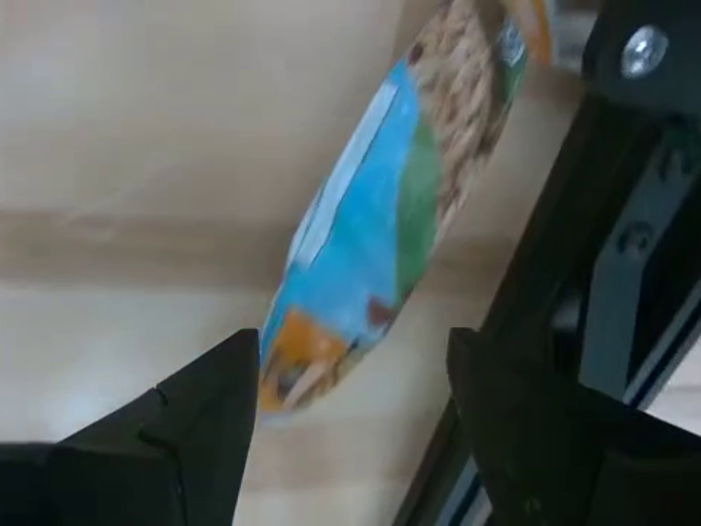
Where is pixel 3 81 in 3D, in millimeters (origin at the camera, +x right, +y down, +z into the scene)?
(-73, -38, 92)

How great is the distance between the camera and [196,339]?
0.141m

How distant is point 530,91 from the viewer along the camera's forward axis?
0.483 ft

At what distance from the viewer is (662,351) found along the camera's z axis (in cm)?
17.8

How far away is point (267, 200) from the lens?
127mm

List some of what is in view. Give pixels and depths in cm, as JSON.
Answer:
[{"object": "black frame rail", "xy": [630, 278], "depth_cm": 15.5}]

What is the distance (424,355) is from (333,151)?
0.094 m

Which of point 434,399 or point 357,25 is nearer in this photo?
point 357,25

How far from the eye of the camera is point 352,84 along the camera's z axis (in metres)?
0.120

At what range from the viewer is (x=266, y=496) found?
193 millimetres

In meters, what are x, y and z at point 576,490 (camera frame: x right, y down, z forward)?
(0.030, 0.031, 0.066)

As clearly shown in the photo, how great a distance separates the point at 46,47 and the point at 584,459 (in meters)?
0.121

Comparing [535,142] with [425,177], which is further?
[535,142]

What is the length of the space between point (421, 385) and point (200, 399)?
13.8cm

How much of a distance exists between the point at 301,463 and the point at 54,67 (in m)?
0.162

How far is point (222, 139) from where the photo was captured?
0.377ft

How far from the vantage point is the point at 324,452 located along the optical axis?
19.2 cm

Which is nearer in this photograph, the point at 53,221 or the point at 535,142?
the point at 53,221
